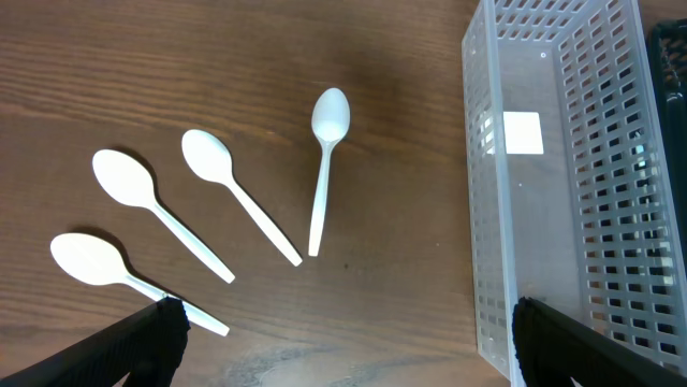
- From the wrist camera's view, if the gripper slides left, is it moving away from or toward the white spoon at (x=206, y=152)?
- toward
- Quick one, camera's view: which side of the white spoon at (x=206, y=152) is farther from the gripper, left or right?
- left
- Someone sees this photo directly on a screen. Which half, right or left, should they look at to find the part of the white container at (x=575, y=240)?
- right
- Facing the lens head-on, would the white container at (x=575, y=240) be off to your left or right?
- left
